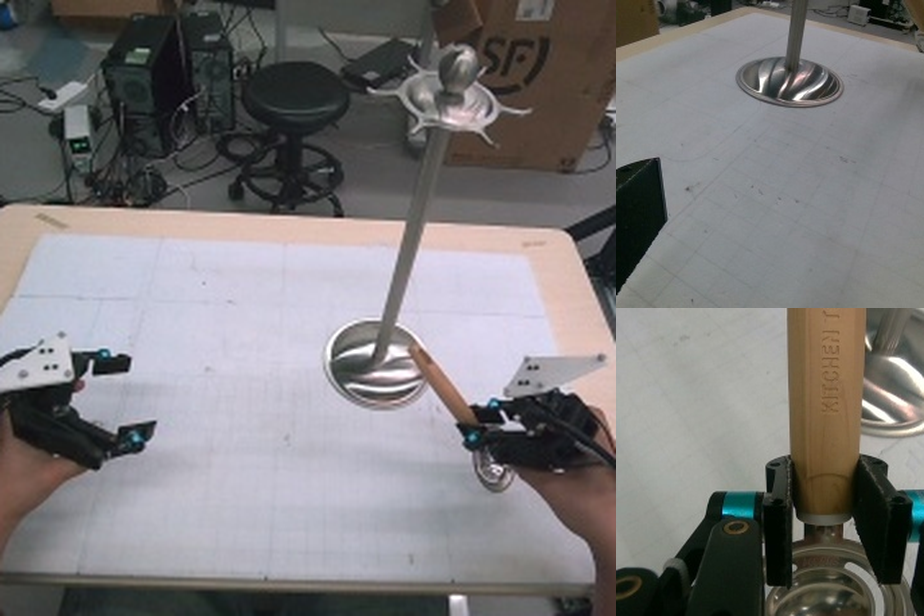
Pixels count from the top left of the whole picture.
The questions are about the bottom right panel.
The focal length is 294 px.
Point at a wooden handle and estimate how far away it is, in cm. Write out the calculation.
Location: (825, 394)
Edge pixels: (790, 416), (860, 416)
Apparent span = 860 - 790 = 70 px
Actual span ≈ 2.3 cm
Distance = focal length × actual span / apparent span = 294 × 2.3 / 70 = 9.7 cm
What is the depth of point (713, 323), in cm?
25.8
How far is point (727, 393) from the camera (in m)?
0.224
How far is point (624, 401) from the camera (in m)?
0.222
